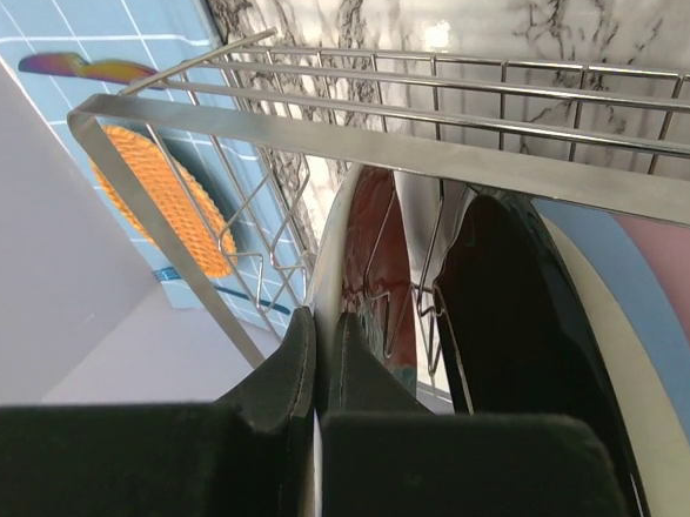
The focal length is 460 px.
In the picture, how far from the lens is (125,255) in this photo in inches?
25.95

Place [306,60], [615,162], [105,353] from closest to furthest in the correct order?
[615,162], [306,60], [105,353]

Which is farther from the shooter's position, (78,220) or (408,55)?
(78,220)

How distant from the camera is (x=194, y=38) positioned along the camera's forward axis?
290 mm

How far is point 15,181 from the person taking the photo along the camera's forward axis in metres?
0.517

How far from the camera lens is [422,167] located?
4.84 inches

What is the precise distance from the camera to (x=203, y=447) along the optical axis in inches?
1.35

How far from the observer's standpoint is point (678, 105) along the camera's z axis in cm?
15.8

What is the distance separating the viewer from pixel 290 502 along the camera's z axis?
6.1 centimetres

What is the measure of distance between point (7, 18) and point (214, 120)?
37.4 cm

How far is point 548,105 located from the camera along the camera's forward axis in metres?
0.206

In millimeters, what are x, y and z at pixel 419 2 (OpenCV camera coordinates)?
(33, -115, 206)

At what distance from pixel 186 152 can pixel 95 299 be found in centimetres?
35.6

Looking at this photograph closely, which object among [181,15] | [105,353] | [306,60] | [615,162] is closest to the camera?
[615,162]

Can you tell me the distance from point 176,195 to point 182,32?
17.8 cm

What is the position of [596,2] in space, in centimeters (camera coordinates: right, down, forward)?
(9.5, -9.6, 17.1)

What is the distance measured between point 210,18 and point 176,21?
0.031 meters

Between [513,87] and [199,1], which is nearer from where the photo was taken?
[513,87]

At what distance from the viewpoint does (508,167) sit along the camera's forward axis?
0.116 meters

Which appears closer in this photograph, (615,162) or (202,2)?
(615,162)

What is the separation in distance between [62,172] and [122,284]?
0.181m

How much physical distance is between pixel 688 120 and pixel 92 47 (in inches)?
15.59

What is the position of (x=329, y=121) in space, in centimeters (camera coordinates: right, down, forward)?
(-0.9, -8.5, 28.6)
